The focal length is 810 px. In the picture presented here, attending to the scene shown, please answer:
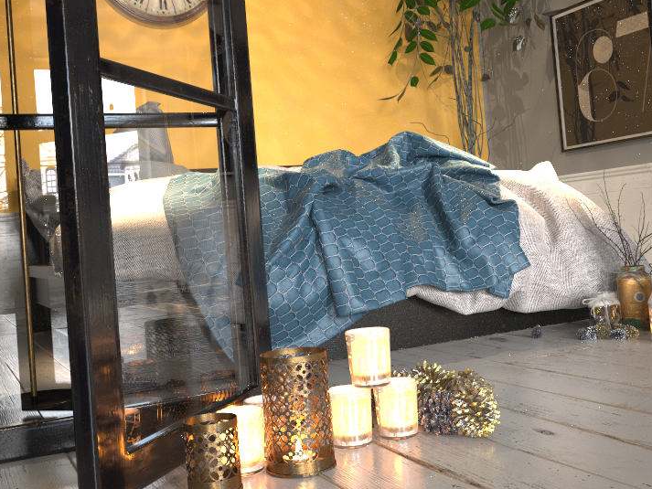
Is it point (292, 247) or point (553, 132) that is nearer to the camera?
point (292, 247)

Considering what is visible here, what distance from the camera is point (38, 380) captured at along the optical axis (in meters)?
1.56

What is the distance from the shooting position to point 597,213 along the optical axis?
284 centimetres

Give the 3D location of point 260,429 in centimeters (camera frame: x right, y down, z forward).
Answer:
(-11, 30, 133)

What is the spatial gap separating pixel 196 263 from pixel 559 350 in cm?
120

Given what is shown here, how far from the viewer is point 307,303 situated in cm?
222

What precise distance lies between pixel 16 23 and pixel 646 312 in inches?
75.5

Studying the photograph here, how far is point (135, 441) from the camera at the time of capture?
127 centimetres

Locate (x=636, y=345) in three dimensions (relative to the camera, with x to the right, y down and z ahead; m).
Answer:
(0.86, 0.28, 2.23)

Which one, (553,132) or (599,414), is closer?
(599,414)

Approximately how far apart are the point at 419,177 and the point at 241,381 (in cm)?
120

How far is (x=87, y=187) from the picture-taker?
3.84ft

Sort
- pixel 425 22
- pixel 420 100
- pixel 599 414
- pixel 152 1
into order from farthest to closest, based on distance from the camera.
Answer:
1. pixel 420 100
2. pixel 425 22
3. pixel 599 414
4. pixel 152 1

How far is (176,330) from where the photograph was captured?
140 cm

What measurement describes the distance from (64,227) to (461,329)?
1652 millimetres

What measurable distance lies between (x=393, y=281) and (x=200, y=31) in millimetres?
986

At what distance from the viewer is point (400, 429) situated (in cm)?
145

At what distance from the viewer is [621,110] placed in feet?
13.8

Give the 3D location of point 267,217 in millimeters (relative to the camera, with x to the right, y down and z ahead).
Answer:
(-166, -76, 2298)

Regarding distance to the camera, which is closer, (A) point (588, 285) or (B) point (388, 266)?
(B) point (388, 266)

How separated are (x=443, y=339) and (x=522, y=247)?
1.25 feet

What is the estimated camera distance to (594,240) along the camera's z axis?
2.64m

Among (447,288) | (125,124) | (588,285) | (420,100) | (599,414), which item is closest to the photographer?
(125,124)
